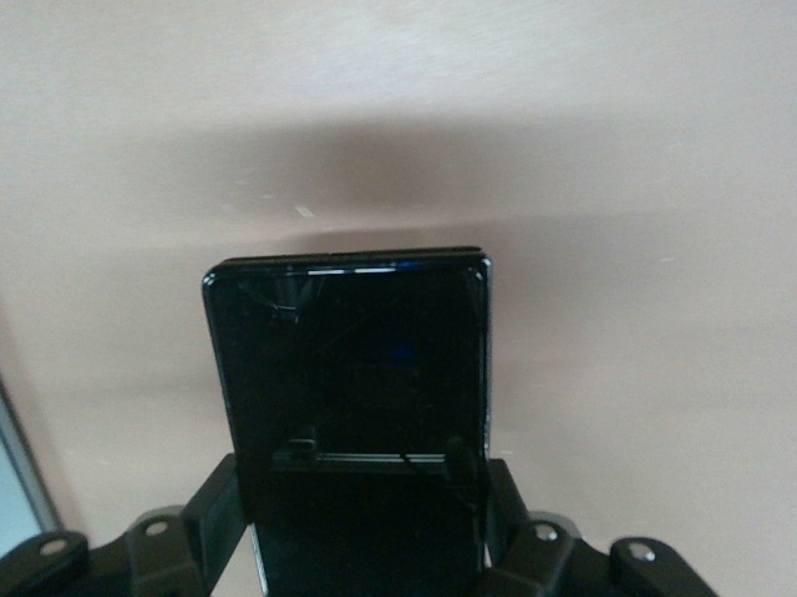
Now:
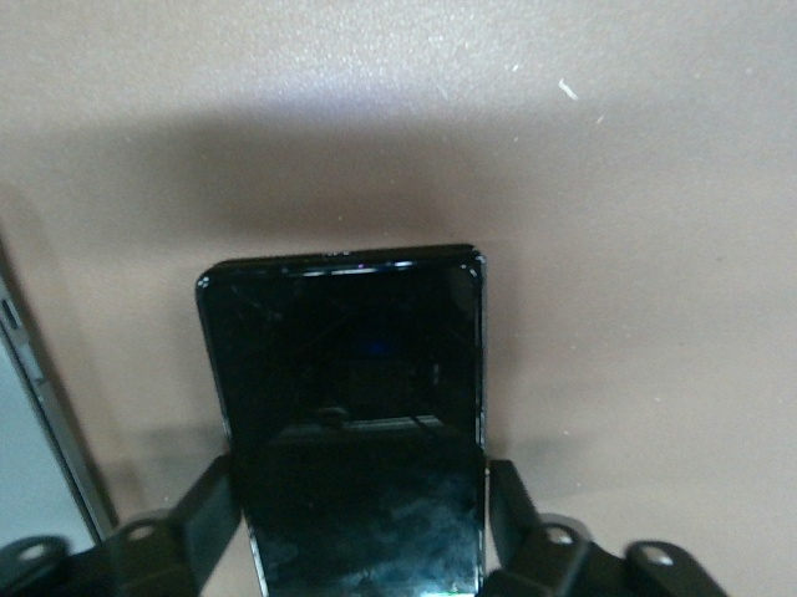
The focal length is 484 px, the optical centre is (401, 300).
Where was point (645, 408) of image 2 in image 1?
hidden
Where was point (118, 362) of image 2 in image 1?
[30, 357]
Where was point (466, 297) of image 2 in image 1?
moved
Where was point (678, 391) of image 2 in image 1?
hidden
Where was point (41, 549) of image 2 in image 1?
on the gripper
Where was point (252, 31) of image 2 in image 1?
[104, 168]
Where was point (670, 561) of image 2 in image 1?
on the gripper
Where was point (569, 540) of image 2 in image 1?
on the gripper
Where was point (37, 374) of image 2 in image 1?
out of view
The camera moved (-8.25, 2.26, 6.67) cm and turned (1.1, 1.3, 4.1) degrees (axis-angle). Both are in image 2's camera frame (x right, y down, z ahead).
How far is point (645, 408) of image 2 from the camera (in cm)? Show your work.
Match in image 1: hidden, so can't triangulate
Depth ≈ 14.3 cm
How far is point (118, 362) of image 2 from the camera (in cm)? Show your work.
Match in image 1: (30, 357)
Lens distortion: small
With the camera's turn undone = (30, 357) rotated by (-1.1, -1.3, -4.1) degrees = (17, 395)
Shift in x = 17 − 118 = -101 px
Pixels from centre = 17 − 401 = -384 px
Depth = (focal length × move right − pixels from centre × move ahead) / shift = (484 × (-8.25) − (-384) × 6.67) / (-101) = (-3993 − (-2561.28)) / (-101) = -1431.72 / (-101) = 14.2 cm
